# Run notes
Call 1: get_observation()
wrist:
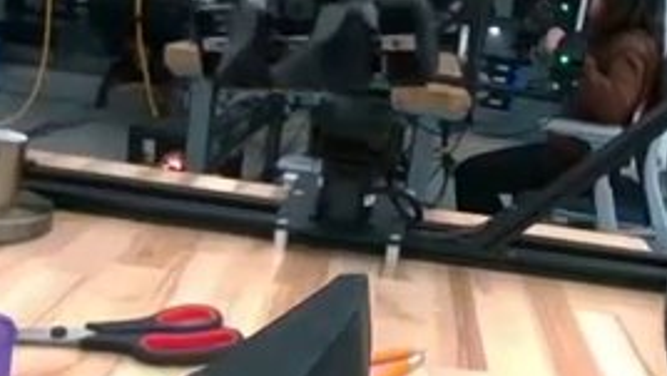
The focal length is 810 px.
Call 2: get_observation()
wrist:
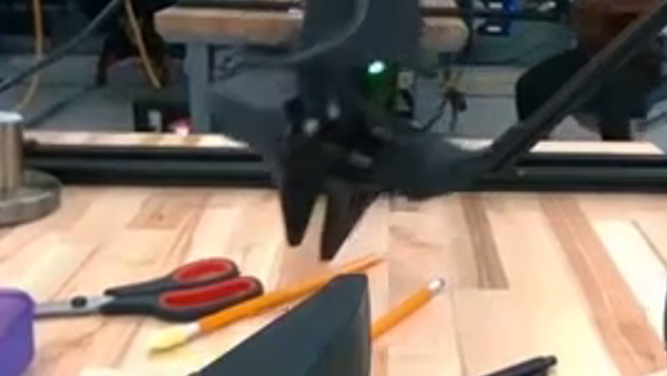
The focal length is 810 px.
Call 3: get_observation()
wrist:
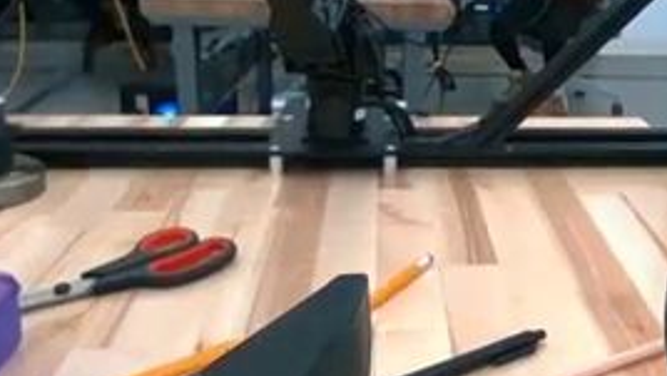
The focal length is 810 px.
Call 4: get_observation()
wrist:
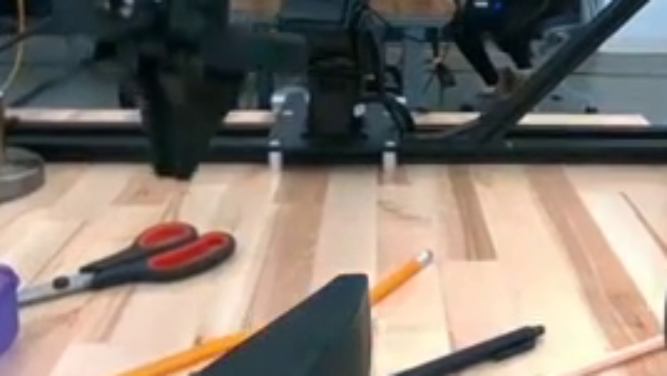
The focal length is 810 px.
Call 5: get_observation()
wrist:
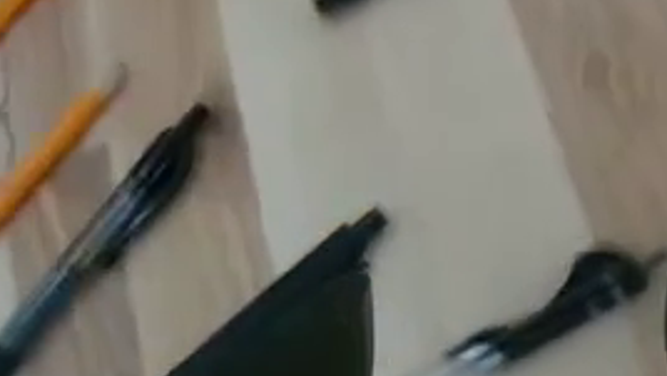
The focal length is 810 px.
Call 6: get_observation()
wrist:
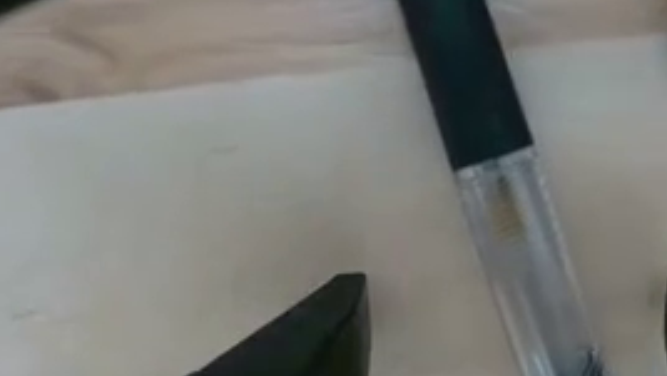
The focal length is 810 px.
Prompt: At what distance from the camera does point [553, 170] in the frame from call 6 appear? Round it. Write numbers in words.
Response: eleven centimetres

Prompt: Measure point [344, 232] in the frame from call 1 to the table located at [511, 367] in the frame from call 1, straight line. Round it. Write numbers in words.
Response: twenty-four centimetres

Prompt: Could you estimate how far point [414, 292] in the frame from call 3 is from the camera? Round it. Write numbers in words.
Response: fifty-four centimetres

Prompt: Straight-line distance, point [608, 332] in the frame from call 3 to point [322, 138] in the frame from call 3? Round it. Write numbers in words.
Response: thirty-eight centimetres

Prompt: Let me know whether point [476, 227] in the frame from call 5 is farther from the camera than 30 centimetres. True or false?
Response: false

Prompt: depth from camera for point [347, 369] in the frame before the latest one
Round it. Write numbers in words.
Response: nine centimetres

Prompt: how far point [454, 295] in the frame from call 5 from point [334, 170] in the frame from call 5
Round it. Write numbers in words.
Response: five centimetres

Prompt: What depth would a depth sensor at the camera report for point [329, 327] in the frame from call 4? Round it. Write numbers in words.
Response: nine centimetres

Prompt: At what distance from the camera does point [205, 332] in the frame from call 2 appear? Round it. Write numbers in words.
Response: fifty-three centimetres

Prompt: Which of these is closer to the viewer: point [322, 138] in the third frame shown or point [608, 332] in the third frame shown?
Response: point [608, 332] in the third frame shown

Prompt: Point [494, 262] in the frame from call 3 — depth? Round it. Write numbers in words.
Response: fifty-eight centimetres

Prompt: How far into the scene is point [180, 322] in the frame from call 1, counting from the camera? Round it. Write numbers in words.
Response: fifty-eight centimetres

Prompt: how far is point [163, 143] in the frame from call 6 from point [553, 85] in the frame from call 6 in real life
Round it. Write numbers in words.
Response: six centimetres

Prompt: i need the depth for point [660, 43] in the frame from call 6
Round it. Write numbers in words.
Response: eleven centimetres

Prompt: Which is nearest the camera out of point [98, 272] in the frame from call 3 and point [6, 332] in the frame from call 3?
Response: point [6, 332] in the frame from call 3

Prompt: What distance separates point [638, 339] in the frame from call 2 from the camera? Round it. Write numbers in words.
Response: fifty-one centimetres

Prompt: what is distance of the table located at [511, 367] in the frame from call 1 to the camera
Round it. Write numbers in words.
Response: fifty-nine centimetres

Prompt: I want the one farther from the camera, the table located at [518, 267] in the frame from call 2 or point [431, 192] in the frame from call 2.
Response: the table located at [518, 267] in the frame from call 2

